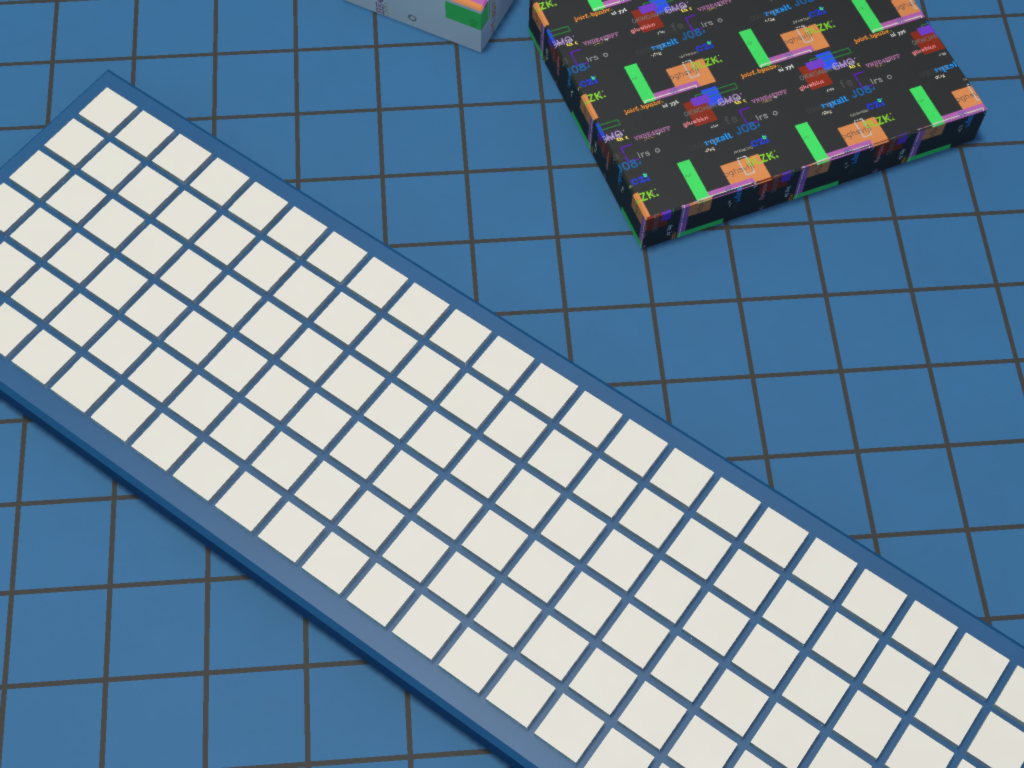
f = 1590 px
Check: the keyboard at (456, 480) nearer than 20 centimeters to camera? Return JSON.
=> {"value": false}
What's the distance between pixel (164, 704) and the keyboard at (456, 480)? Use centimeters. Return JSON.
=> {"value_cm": 12}
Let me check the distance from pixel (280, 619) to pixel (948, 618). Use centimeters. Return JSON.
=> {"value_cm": 22}
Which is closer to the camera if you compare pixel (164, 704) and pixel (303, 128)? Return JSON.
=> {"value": "pixel (164, 704)"}
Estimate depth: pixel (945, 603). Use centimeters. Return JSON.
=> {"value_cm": 53}
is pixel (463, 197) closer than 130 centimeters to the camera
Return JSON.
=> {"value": true}
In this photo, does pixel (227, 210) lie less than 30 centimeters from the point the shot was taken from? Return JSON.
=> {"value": false}
